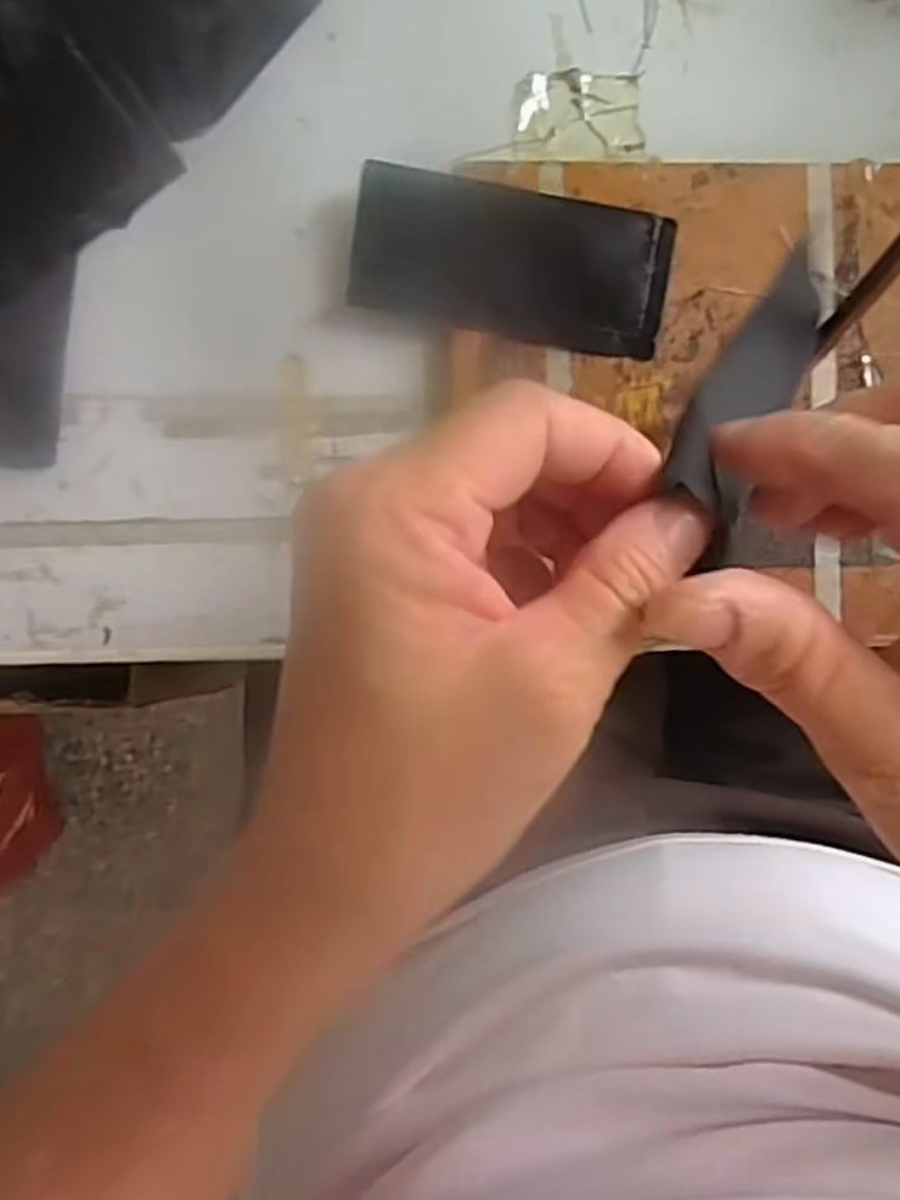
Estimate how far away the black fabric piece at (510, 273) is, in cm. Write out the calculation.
Edges: (353, 232), (666, 294)
True size ≈ 11.8 cm
Apparent size = sqrt((666 - 353)^2 + (294 - 232)^2) = 319 px
Focal length ≈ 910 px
Distance = focal length * true size / apparent size = 910 * 11.8 / 319 = 33.7 cm
